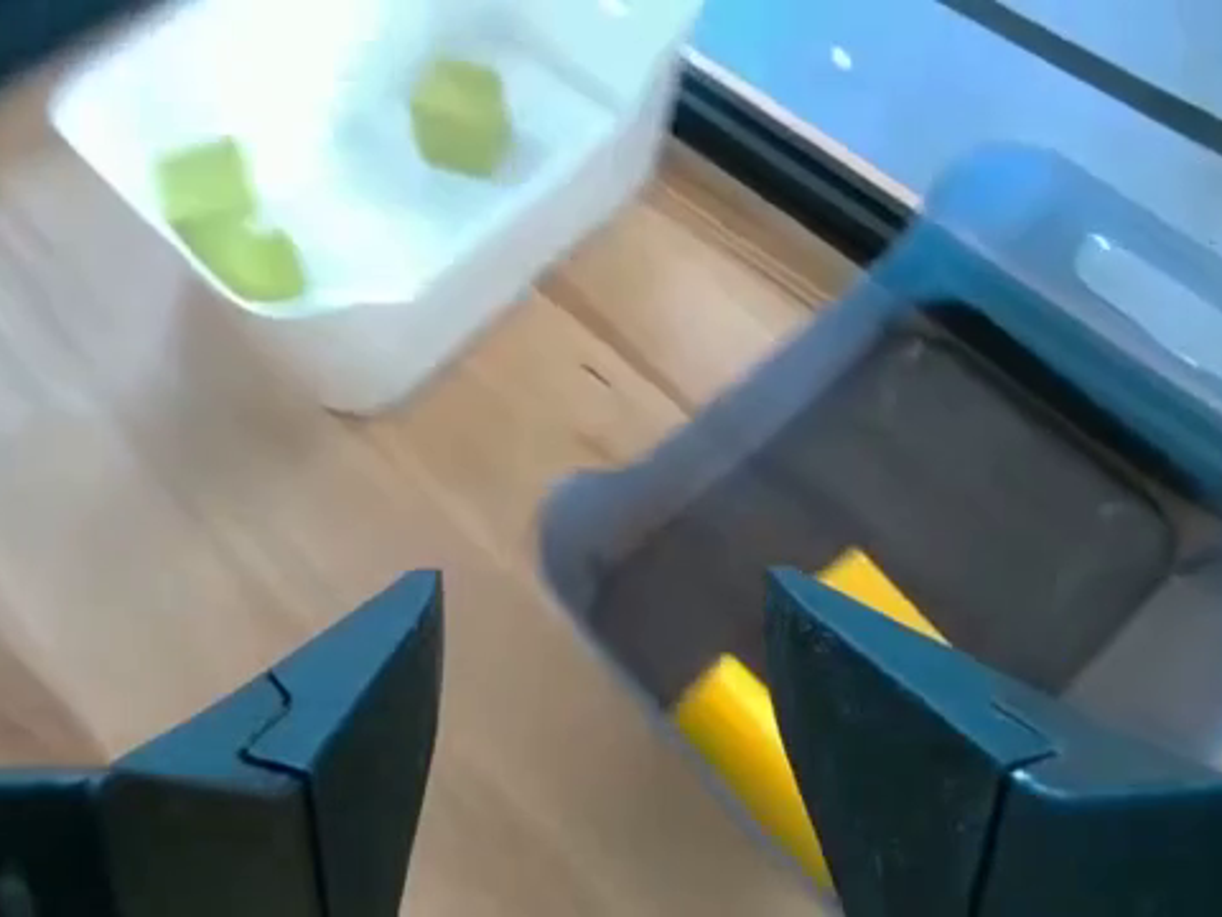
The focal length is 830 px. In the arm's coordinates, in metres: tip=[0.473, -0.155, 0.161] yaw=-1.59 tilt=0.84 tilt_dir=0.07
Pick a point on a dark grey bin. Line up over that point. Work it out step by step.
Dark grey bin: at (1027, 459)
Where the gripper would land: (618, 762)
Offset right in the picture: about 0.150 m
Offset up in the picture: about 0.100 m
Picture right, in the arm's axes = (cos(yaw), sin(yaw)) = (cos(-1.59), sin(-1.59)) = (-0.019, -1.000)
Picture up, in the arm's axes = (-sin(yaw), cos(yaw)) = (1.000, -0.019)
Move = offset right * picture right + offset up * picture up = 0.150 * (-0.019, -1.000) + 0.100 * (1.000, -0.019) = (0.097, -0.152) m
Target = tip + move = (0.473, -0.155) + (0.097, -0.152) = (0.570, -0.307) m
Distance to move = sqrt(0.097^2 + (-0.152)^2) = 0.180 m
Lined up before the move (within 0.02 m)? 0.180 >= 0.02, so no
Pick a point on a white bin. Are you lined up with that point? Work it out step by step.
White bin: at (370, 189)
Where the gripper would land: (618, 762)
Offset right in the picture: about -0.097 m
Offset up in the picture: about 0.235 m
Picture right, in the arm's axes = (cos(yaw), sin(yaw)) = (cos(-1.59), sin(-1.59)) = (-0.019, -1.000)
Picture up, in the arm's axes = (-sin(yaw), cos(yaw)) = (1.000, -0.019)
Move = offset right * picture right + offset up * picture up = -0.097 * (-0.019, -1.000) + 0.235 * (1.000, -0.019) = (0.237, 0.093) m
Target = tip + move = (0.473, -0.155) + (0.237, 0.093) = (0.710, -0.062) m
Distance to move = sqrt(0.237^2 + 0.093^2) = 0.255 m
Lined up (within 0.02 m)? 0.255 >= 0.02, so no
